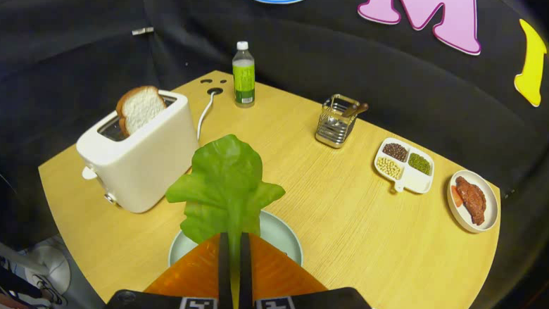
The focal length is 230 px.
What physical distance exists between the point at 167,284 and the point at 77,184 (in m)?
0.505

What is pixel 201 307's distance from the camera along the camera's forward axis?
0.062 metres

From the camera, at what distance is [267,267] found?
10.6 centimetres

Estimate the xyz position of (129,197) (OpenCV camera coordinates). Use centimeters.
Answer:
(-23.6, 8.6, 32.3)

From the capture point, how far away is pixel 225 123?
0.604 m

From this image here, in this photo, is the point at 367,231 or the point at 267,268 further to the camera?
the point at 367,231

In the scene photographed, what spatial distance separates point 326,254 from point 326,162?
233mm

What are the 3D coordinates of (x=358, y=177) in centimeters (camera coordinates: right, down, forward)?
(18.3, 5.6, 47.4)

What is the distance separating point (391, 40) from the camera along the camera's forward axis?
1.568 feet

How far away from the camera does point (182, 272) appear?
3.63 inches

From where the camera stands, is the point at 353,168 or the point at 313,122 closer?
the point at 353,168

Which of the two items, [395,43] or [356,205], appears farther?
[395,43]

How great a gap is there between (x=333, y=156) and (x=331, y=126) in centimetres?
7.8

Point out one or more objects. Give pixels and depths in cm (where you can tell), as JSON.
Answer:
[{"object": "metal holder", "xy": [336, 121], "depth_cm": 49.5}, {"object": "leafy greens", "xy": [226, 187]}, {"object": "pale grey-green plate", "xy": [289, 239], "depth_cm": 33.9}, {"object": "wooden table", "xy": [344, 222], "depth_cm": 38.9}, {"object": "green-labelled bottle", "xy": [243, 74], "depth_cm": 58.7}, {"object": "white toaster", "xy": [140, 155], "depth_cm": 31.1}]

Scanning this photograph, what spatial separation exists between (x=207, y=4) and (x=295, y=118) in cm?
59.5

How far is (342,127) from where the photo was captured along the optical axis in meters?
0.501

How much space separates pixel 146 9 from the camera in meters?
0.702

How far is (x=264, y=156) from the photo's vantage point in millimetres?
516
